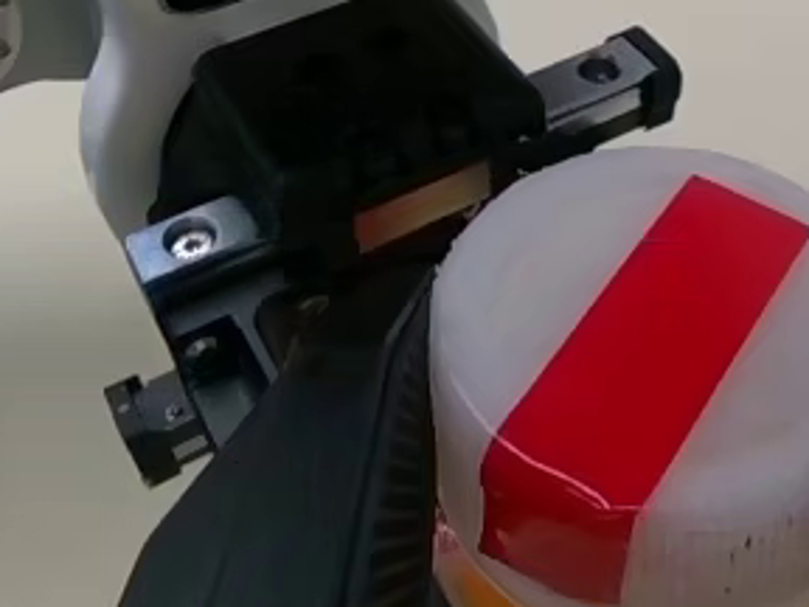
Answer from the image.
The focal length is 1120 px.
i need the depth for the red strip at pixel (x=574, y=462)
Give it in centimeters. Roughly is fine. 8 centimeters
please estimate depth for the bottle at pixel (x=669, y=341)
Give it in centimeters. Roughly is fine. 9 centimeters
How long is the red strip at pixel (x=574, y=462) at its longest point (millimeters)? 36 millimeters
